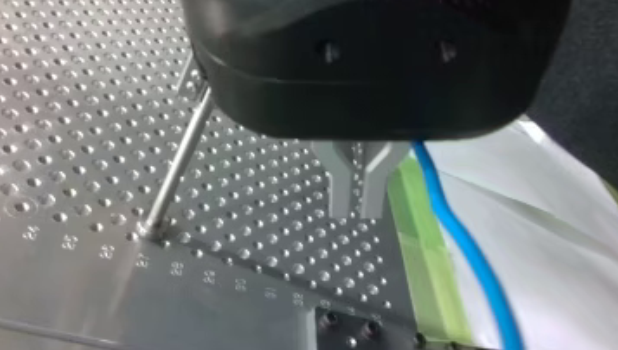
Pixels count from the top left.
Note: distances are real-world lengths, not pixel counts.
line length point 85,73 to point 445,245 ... 324 mm
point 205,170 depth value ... 383 mm
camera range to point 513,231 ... 541 mm
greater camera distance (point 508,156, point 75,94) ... point 508,156
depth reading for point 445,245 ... 459 mm
